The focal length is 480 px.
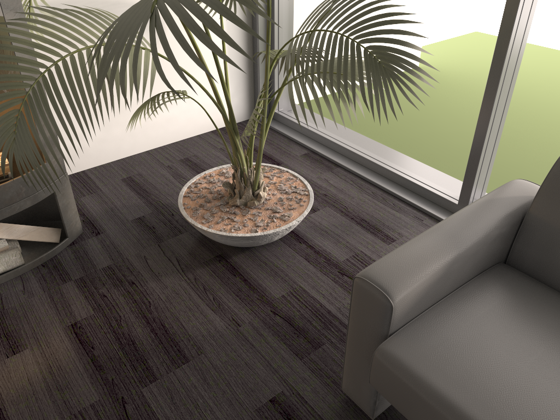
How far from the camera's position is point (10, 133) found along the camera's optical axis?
144 cm

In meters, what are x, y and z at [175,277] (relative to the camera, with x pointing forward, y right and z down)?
(2.04, -0.44, 0.36)

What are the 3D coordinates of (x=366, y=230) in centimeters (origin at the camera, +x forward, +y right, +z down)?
(232, 41, 19)

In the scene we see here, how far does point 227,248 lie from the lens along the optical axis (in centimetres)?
221

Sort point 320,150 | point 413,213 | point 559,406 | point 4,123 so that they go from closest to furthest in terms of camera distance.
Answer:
point 559,406
point 4,123
point 413,213
point 320,150

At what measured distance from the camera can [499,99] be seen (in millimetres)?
2063

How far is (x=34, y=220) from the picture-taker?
235 cm

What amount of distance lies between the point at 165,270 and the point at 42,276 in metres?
0.51

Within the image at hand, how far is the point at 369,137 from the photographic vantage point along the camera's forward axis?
125 inches

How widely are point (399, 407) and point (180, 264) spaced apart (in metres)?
1.18

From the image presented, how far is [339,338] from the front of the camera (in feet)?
5.80

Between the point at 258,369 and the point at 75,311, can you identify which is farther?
the point at 75,311

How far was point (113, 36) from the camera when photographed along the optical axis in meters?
1.23

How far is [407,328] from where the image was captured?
50.2 inches

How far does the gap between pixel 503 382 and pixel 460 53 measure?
425 cm

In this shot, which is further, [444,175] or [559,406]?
[444,175]

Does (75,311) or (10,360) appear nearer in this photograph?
(10,360)

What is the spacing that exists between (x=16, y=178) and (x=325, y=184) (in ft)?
4.93

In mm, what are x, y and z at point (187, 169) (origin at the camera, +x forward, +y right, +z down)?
(2811, -538, -124)

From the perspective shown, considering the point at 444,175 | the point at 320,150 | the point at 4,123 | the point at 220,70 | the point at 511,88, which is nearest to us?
the point at 4,123

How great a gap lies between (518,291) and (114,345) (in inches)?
53.4

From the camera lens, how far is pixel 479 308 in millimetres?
1344

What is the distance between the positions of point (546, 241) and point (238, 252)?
4.02 ft
